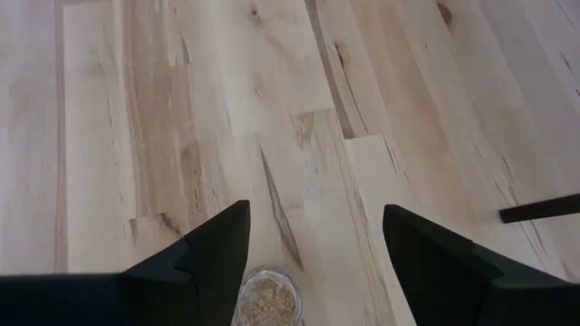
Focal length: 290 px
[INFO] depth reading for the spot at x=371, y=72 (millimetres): 267
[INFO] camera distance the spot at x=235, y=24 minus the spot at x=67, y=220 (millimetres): 56
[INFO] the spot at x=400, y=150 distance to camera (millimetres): 247
